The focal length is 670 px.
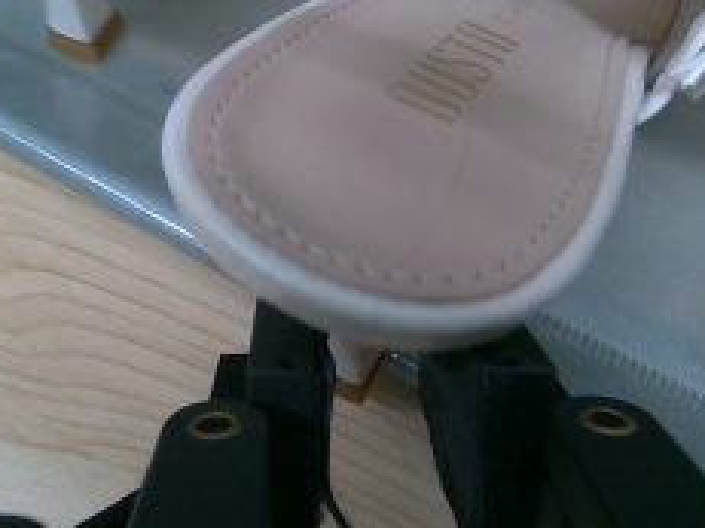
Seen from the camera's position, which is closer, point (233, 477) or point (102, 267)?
point (233, 477)

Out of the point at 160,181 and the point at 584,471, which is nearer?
the point at 584,471

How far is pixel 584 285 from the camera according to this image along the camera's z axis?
0.510 ft

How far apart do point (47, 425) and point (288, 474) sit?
0.281ft

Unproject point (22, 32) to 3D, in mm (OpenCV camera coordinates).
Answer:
(-90, -64, 176)

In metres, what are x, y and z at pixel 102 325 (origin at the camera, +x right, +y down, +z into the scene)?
(-0.057, 0.014, 0.148)

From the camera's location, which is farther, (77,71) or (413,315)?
(77,71)

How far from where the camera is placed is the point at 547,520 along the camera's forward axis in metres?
0.076

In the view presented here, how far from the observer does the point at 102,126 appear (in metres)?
0.165

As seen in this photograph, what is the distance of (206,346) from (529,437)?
3.46 inches

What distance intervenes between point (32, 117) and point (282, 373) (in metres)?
0.124

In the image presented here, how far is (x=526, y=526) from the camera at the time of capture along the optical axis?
7.8 centimetres

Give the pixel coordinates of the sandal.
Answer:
[419, 144]

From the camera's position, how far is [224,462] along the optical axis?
0.211ft

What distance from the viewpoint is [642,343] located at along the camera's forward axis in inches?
5.92

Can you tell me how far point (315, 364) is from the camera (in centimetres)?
7.9

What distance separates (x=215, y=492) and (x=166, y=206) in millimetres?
106

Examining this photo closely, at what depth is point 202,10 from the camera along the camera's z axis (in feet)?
0.603
